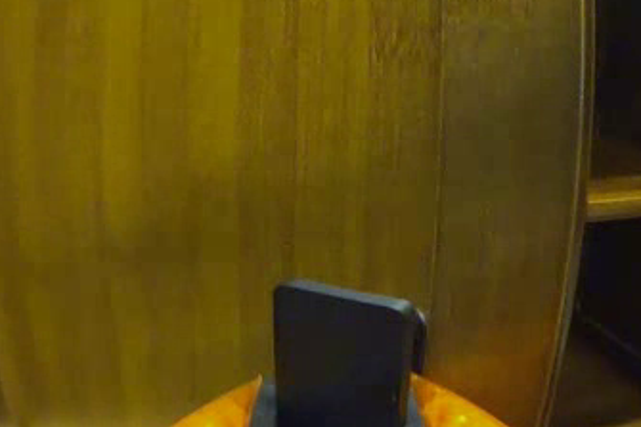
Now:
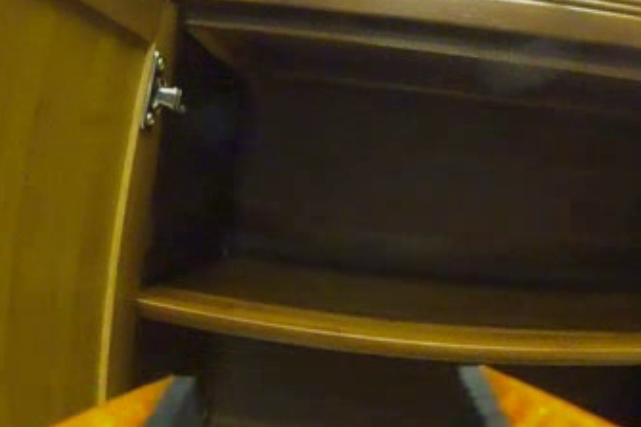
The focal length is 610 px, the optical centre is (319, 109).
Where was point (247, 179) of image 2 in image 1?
hidden
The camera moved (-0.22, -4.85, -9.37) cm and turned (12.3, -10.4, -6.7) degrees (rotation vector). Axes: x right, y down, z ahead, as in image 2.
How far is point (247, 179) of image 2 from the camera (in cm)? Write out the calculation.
Match in image 1: hidden, so can't triangulate
Depth by eye ≈ 71.1 cm
